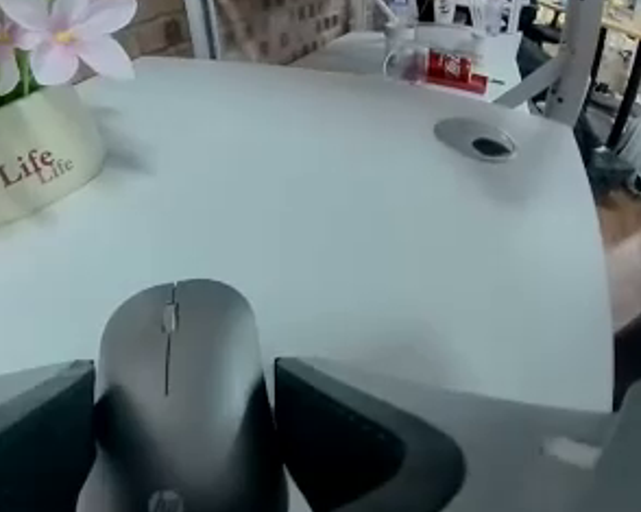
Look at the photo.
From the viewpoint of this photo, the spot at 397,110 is 290mm away.
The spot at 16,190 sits 143mm from the camera.
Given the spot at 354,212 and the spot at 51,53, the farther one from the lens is the spot at 354,212.
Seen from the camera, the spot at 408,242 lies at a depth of 180mm.
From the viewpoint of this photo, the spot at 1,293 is 121mm away.
